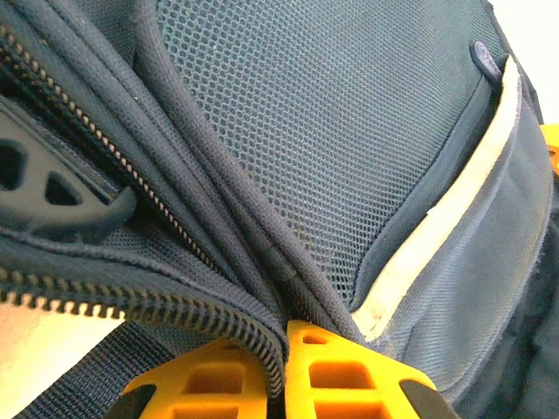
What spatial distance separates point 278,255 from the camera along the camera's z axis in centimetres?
8.4

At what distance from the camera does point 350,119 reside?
0.120 meters

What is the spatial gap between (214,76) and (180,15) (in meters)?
0.016

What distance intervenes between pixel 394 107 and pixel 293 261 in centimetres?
8.4

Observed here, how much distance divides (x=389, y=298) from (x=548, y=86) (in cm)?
63.1

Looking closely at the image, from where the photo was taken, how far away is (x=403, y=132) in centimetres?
13.8

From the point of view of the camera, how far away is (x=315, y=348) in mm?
76

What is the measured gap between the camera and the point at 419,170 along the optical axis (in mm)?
140

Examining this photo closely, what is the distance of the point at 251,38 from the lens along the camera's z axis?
9.6cm

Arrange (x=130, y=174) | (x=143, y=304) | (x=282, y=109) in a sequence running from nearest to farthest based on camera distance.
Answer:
(x=143, y=304)
(x=130, y=174)
(x=282, y=109)

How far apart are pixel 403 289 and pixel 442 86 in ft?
0.322

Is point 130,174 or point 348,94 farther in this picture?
point 348,94

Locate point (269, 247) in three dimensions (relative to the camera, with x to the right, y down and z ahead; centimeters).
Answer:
(-0.2, 0.9, 8.3)

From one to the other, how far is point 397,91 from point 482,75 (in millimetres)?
82

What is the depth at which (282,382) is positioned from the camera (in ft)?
0.205

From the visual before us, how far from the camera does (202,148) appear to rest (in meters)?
0.078

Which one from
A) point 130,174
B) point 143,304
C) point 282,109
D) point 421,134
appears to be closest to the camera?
point 143,304

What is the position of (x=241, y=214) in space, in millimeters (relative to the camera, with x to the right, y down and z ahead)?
(-9, 1, 81)

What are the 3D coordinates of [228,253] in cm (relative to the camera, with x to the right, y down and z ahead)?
(-1.2, 1.0, 8.1)

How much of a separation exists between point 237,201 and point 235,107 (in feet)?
0.084

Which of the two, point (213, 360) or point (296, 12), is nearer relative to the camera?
point (213, 360)

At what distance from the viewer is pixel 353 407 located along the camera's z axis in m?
0.059
